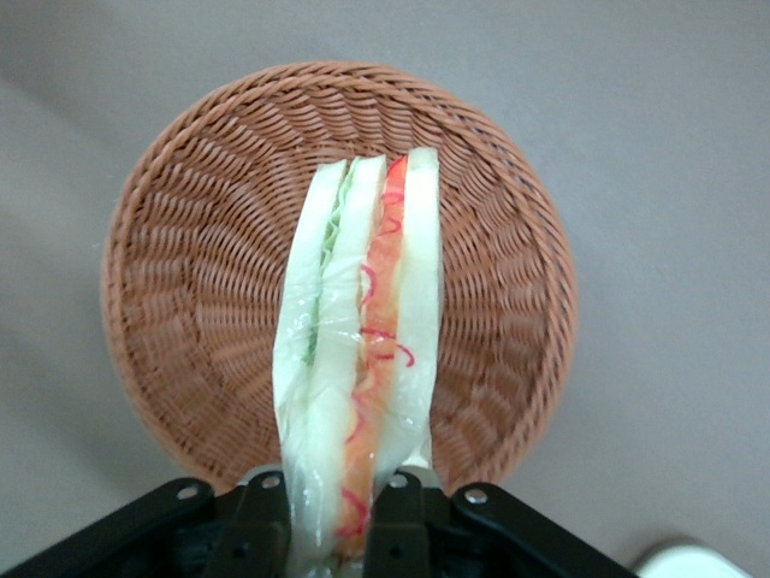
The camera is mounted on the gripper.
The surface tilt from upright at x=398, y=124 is 31 degrees.
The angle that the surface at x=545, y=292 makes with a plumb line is 24 degrees.
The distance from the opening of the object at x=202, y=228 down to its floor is 5 centimeters.
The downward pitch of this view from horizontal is 79 degrees.
